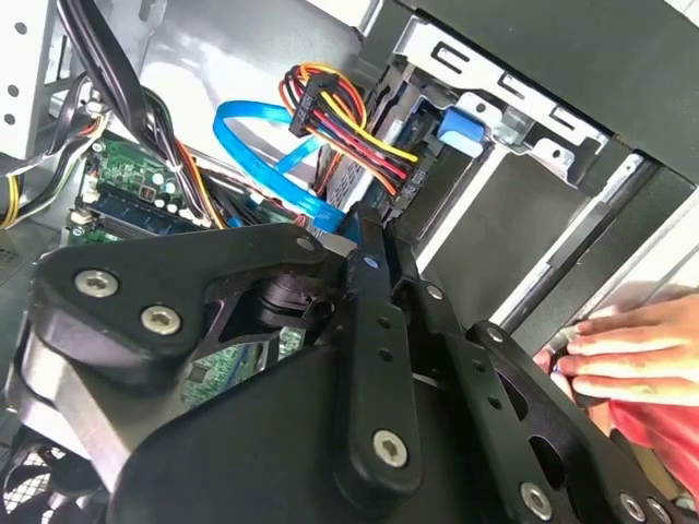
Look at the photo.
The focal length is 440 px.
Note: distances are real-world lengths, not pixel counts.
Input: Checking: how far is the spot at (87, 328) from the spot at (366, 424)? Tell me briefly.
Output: Straight line: 1.7 inches.
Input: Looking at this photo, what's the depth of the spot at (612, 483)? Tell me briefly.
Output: Roughly 3.2 inches from the viewpoint.
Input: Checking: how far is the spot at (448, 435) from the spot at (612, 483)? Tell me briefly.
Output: Approximately 1.3 inches.
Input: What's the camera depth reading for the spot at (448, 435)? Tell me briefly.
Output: 3.1 inches.
